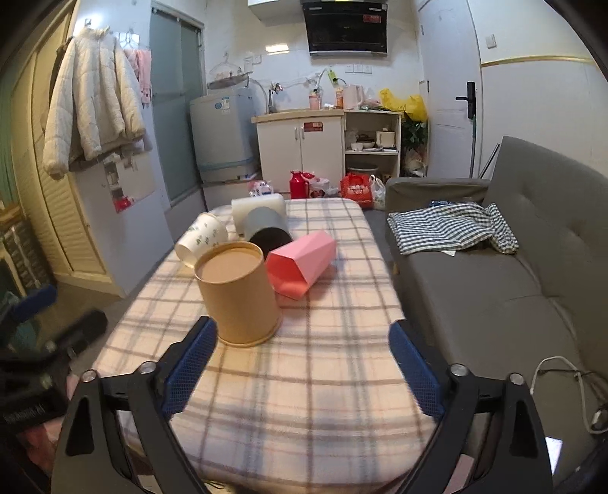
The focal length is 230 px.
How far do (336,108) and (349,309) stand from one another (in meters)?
1.969

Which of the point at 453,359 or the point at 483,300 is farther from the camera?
the point at 483,300

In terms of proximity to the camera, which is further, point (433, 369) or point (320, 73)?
point (320, 73)

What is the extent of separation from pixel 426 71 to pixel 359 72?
646mm

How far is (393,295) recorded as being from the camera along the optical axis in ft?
0.948

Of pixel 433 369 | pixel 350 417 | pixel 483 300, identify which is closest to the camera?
pixel 433 369

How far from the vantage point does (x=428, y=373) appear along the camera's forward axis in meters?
0.065

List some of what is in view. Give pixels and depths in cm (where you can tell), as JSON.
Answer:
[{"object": "pink hexagonal cup", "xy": [301, 263], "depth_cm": 27.3}, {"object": "plain white cup", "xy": [244, 208], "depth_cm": 42.1}, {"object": "grey cup", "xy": [265, 227], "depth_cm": 32.7}, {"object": "checked cloth", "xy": [452, 227], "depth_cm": 75.6}, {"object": "grey sofa", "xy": [512, 274]}, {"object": "white leaf-print cup", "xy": [203, 237], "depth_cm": 36.4}]

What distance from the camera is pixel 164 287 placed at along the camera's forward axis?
333mm

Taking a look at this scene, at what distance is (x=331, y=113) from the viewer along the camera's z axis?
5.248ft

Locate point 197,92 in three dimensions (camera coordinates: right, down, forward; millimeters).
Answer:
(-1031, -1564, 1686)

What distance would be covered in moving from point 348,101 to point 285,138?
63.9cm

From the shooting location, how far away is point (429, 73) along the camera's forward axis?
4.540 feet

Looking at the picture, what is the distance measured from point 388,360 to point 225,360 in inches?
6.69

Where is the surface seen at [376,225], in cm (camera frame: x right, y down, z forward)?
(49.7, -20.6, 155.0)

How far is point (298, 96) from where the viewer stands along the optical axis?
1862mm

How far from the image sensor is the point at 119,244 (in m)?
1.031

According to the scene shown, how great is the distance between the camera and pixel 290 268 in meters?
0.286
